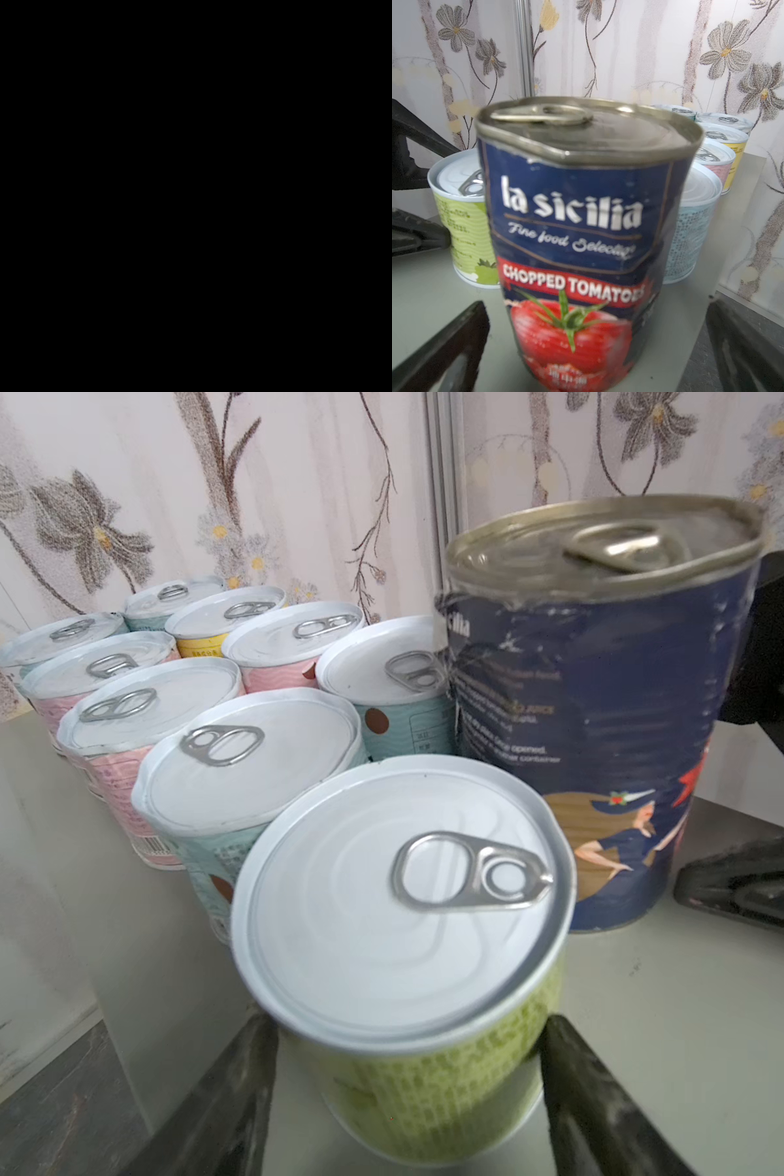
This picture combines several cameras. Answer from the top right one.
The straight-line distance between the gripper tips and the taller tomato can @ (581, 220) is 0.06 meters.
